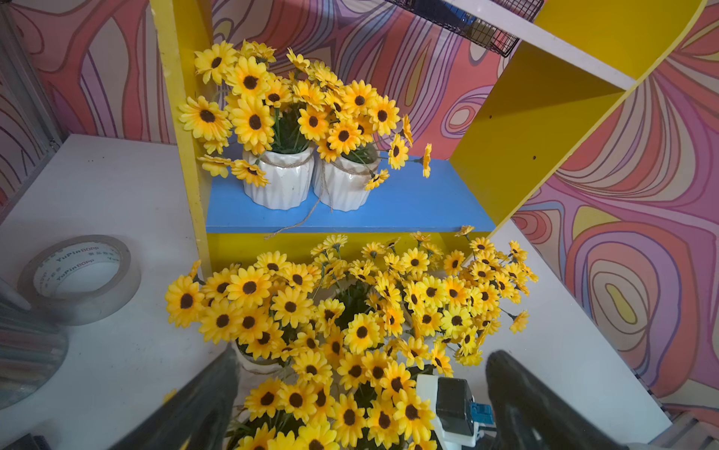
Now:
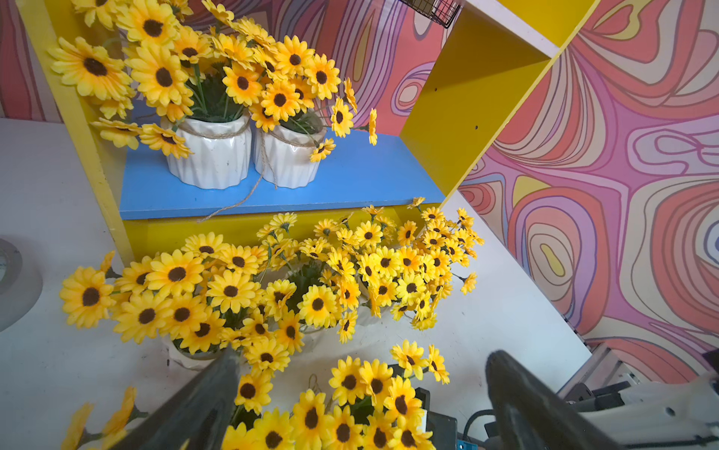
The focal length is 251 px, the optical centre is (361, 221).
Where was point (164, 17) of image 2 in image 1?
[260, 73]
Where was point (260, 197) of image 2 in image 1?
[317, 218]
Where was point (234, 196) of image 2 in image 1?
[295, 216]
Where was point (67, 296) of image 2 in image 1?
[170, 298]
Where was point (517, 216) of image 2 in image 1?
[578, 250]
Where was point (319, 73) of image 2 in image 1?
[380, 112]
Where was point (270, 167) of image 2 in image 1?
[327, 192]
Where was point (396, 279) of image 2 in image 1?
[441, 310]
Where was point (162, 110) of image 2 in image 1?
[249, 146]
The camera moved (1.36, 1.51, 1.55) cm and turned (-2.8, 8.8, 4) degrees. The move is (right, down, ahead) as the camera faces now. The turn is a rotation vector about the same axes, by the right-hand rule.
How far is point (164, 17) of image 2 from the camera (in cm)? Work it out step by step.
Same point in image 1: (260, 73)
Lens distortion: small, but non-square pixels can throw off triangulation
Estimated depth ~ 18.4 cm
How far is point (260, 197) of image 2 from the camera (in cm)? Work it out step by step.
Same point in image 1: (317, 218)
Lens distortion: small
Without the rotation = (317, 218) rotated by (2.8, -8.8, -4) degrees = (275, 210)
Parallax in x = 275 - 260 = 15 px
Pixels from centre = 275 - 361 = -86 px
Depth = (focal length * move right - pixels from centre * move ahead) / parallax = (251 * 1.36 - (-86) * 1.55) / 15 = (341.36 - (-133.3)) / 15 = 474.66 / 15 = 31.6 cm
